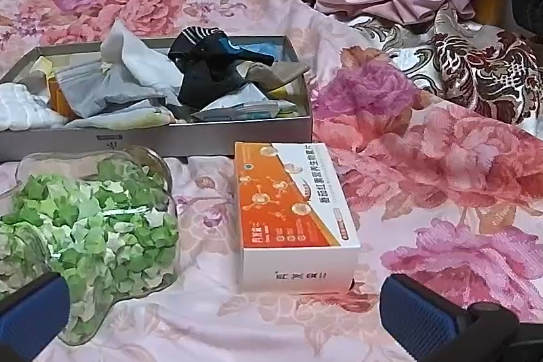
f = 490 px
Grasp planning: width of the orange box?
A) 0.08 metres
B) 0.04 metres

A)

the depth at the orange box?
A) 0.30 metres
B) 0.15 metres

A)

